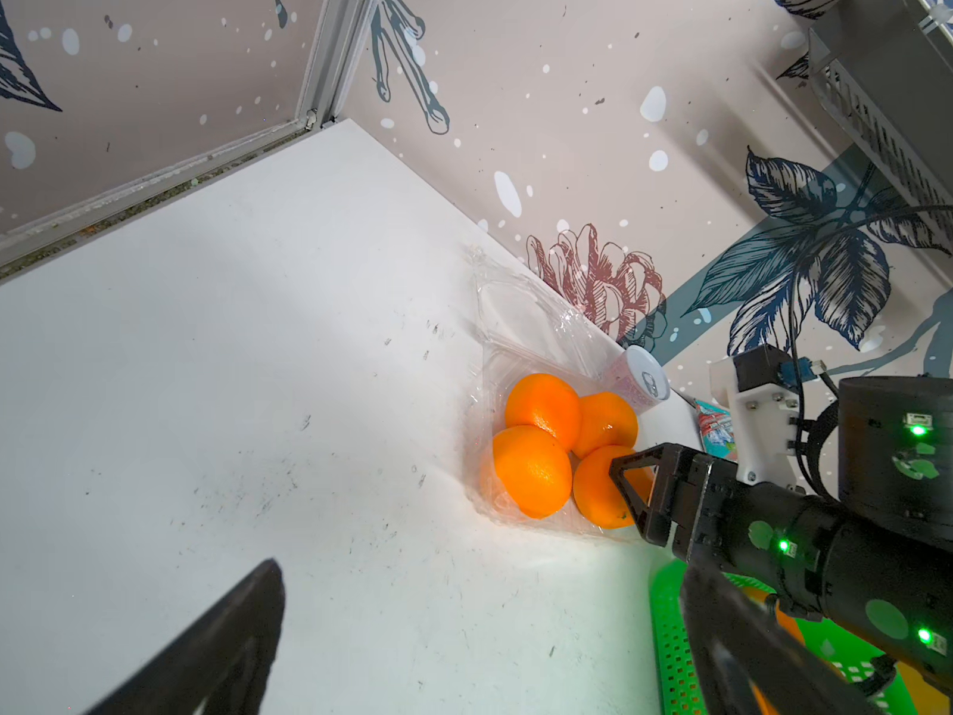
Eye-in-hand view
Right or left: which way to slide the gripper toward the green tray at x=679, y=693? Reply in plain English.
Right, I think.
How should the TCP move vertically in its camera image, up or down, to point straight at the green tray at x=679, y=693? Reply in plain English.
Shift down, then it points at the green tray at x=679, y=693.
does the orange at x=532, y=463 fall within 100mm of gripper tips
No
